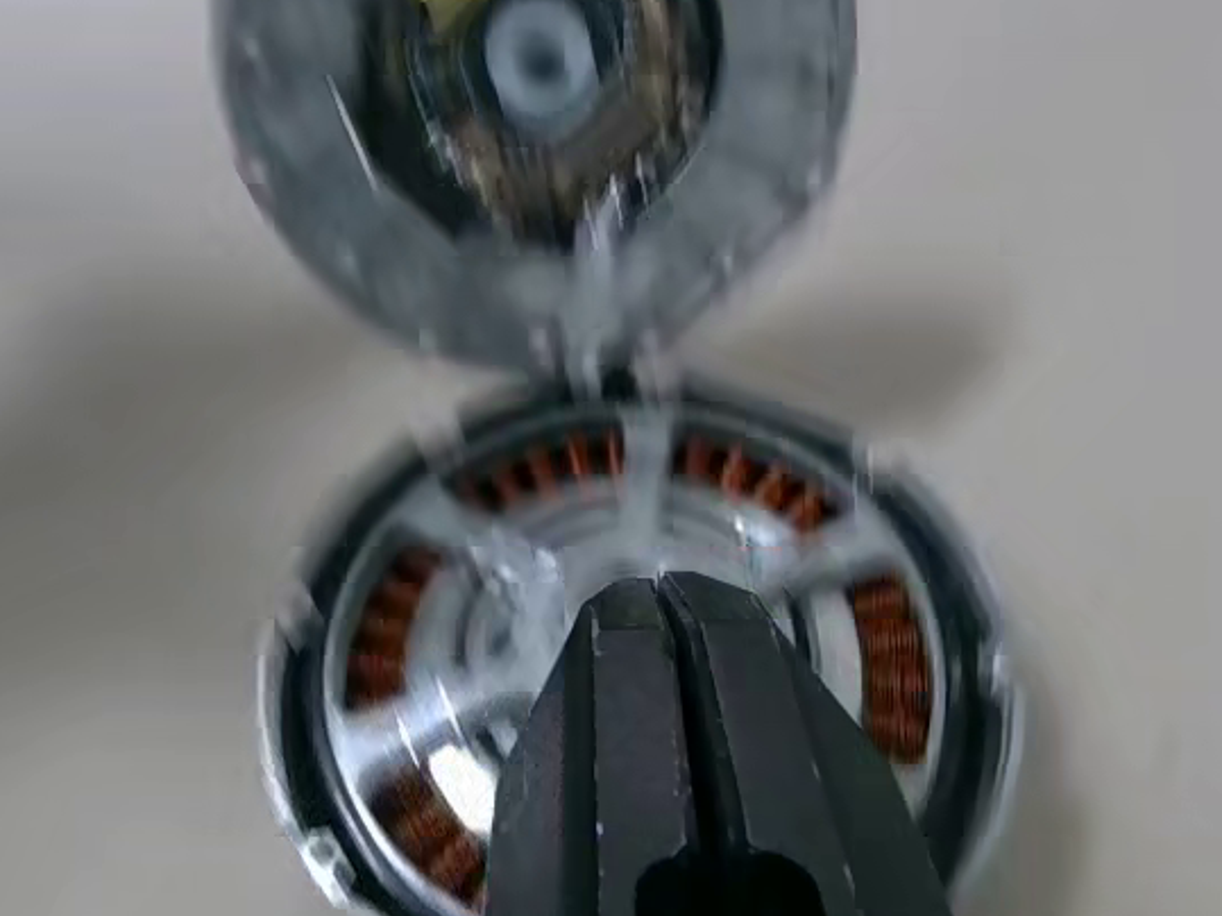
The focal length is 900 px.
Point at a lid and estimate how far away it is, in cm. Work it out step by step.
Location: (531, 164)
Endpoints: (241, 170), (830, 170)
Size in pixels = 830 − 241 = 589 px
True size ≈ 8.9 cm
Distance from the camera = focal length × true size ÷ size in pixels = 900 × 8.9 ÷ 589 = 13.6 cm
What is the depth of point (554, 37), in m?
0.134
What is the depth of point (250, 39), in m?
0.127
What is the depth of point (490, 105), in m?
0.136
